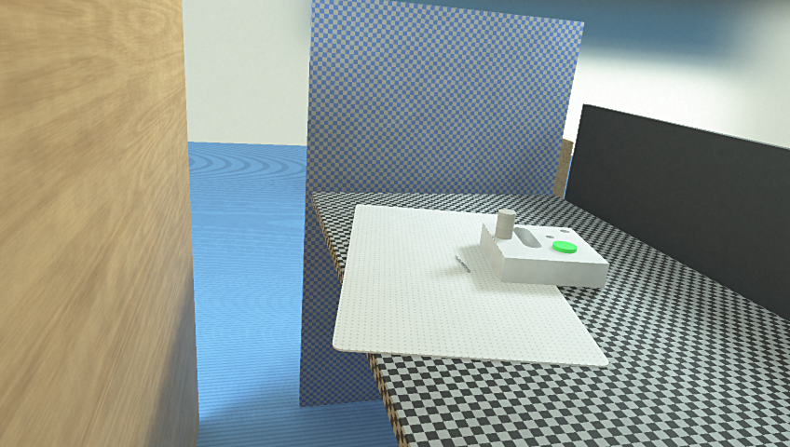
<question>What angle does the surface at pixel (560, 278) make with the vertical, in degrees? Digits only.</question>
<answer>0</answer>
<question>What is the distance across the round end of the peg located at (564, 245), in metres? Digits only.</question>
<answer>0.043</answer>
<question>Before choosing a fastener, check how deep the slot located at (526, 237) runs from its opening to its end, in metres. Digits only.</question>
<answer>0.021</answer>
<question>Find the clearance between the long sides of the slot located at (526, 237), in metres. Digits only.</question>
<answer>0.035</answer>
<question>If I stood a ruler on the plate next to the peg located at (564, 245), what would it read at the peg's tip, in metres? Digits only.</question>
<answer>0.008</answer>
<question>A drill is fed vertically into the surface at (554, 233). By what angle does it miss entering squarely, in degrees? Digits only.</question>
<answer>2</answer>
